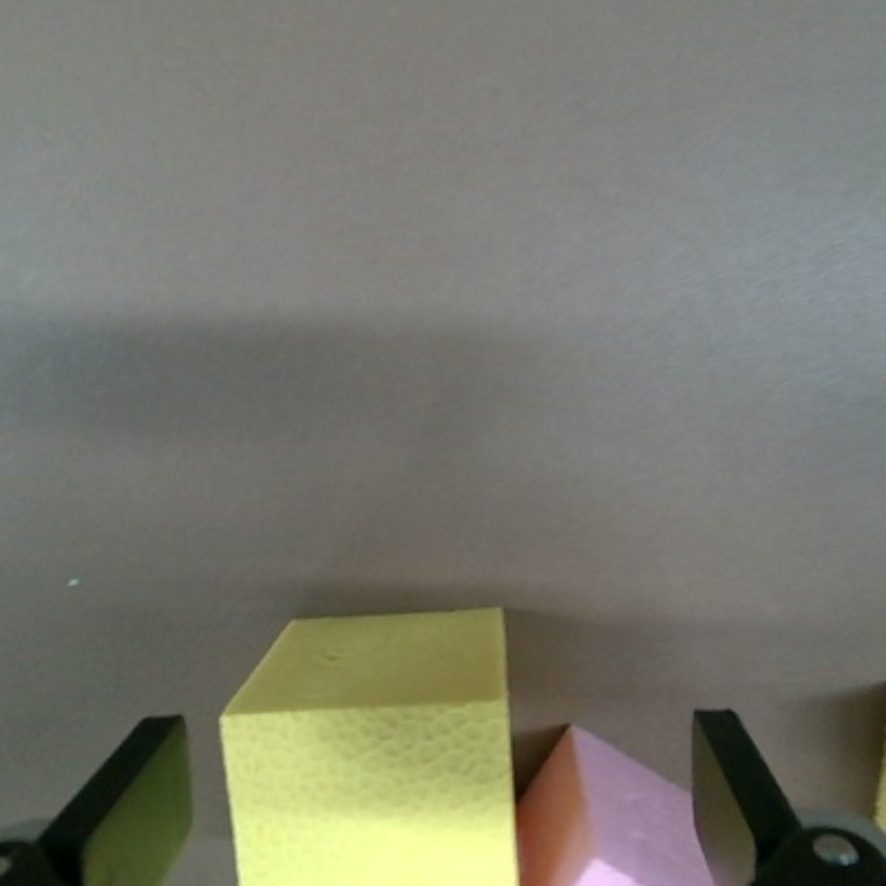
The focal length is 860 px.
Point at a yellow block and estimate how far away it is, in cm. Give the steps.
Position in the image: (367, 743)
Opposite edges: (231, 791), (511, 775)
Size in pixels = sqrt((511 - 231)^2 + (791 - 775)^2) = 280 px
True size: about 5.9 cm
Distance = focal length * true size / size in pixels = 860 * 5.9 / 280 = 18.1 cm
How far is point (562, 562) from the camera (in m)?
0.24
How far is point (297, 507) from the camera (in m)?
0.23
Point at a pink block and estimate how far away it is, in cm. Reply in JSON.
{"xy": [608, 845], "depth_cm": 19.3}
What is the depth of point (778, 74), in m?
0.22
